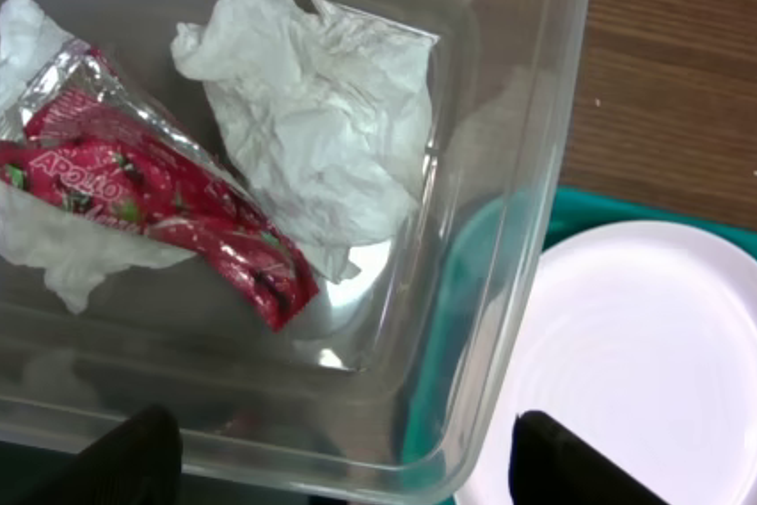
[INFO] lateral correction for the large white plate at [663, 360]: Right
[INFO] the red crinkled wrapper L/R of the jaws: Left
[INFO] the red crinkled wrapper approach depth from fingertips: 5.1 in
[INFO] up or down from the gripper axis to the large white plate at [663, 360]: Down
